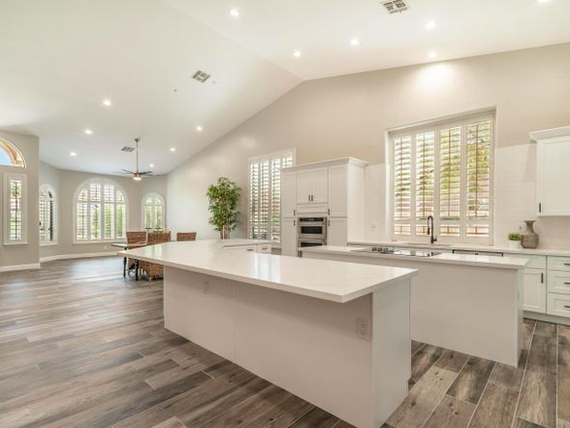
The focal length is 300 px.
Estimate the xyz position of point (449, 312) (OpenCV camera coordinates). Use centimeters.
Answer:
(158, 95, 286)

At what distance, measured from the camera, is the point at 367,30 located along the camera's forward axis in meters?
4.13

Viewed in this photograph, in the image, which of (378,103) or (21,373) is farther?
(378,103)

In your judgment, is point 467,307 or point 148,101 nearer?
point 467,307

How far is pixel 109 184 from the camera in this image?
11.0 m

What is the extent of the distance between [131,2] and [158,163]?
6465 millimetres

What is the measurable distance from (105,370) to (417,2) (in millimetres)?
4870

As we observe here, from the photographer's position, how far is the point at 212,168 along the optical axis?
355 inches

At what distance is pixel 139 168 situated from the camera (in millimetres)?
10231

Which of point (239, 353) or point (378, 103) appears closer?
point (239, 353)

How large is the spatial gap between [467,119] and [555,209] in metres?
1.77

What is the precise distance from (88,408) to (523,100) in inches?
229

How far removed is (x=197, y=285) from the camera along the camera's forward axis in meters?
3.05

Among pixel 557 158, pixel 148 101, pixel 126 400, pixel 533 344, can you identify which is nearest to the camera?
pixel 126 400

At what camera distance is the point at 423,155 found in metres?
5.04

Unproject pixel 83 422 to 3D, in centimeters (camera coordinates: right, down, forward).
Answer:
(-125, 130, 188)

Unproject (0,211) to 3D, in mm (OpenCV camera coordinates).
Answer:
(-6743, -70, 7185)

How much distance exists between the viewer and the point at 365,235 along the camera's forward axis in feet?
18.2

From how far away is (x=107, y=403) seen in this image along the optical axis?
208cm

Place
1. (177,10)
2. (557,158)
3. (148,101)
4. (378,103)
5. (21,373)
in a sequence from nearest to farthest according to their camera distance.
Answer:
(21,373) → (557,158) → (177,10) → (378,103) → (148,101)

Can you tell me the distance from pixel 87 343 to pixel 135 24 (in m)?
4.39

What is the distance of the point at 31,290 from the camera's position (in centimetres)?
534

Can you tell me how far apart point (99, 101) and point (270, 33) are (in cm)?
392
